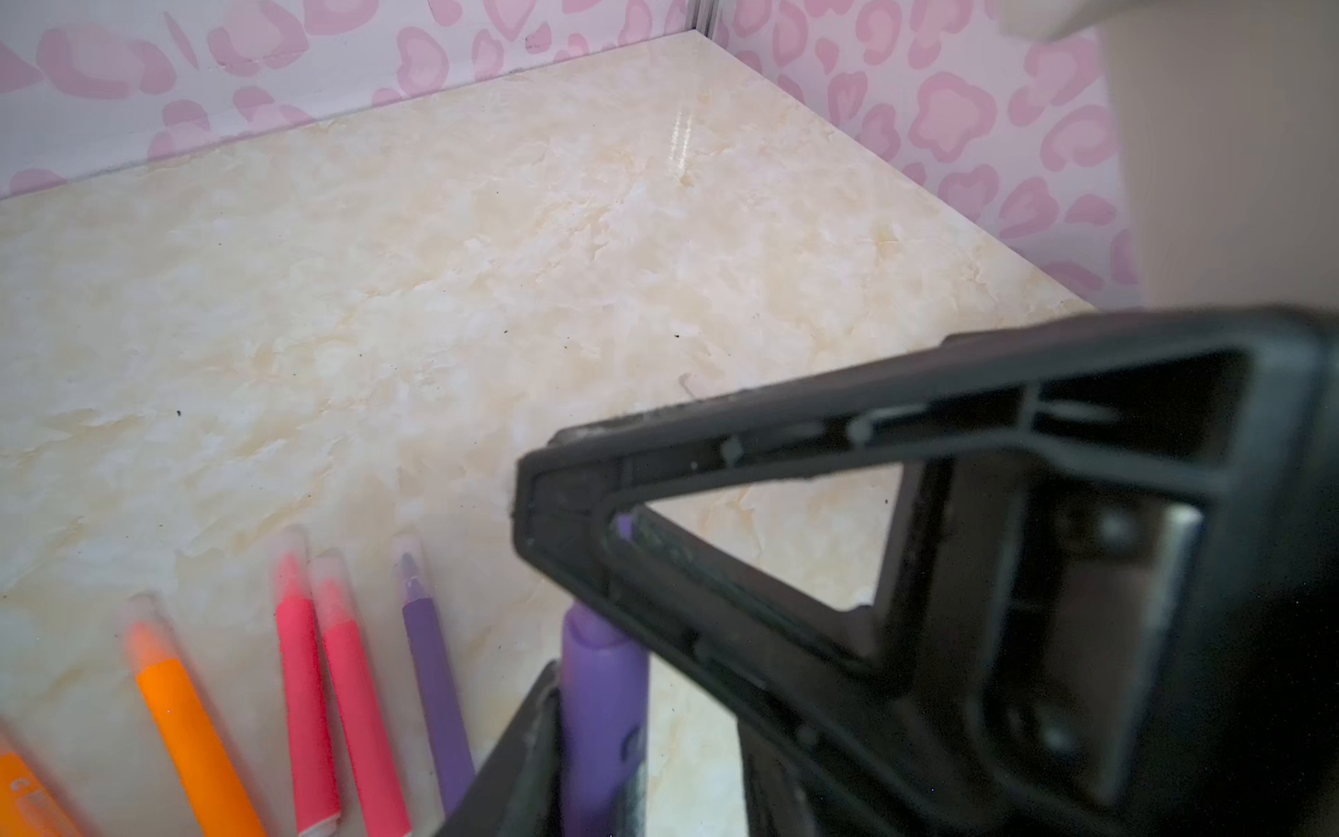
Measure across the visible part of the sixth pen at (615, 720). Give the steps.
Physical span ≈ 1.4 cm
Edges: (561, 719), (647, 722)
Span in the image = √((647 − 561)² + (722 − 719)²) = 86 px
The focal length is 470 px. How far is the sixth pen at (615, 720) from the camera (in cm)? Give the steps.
Depth = focal length × physical span ÷ span in the image = 470 × 1.4 ÷ 86 = 7.7 cm
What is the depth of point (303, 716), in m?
0.214
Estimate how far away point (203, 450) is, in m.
0.279
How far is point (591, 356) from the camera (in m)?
0.352
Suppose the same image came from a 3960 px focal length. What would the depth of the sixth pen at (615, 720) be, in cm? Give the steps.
Depth = focal length × physical span ÷ span in the image = 3960 × 1.4 ÷ 86 = 64.5 cm
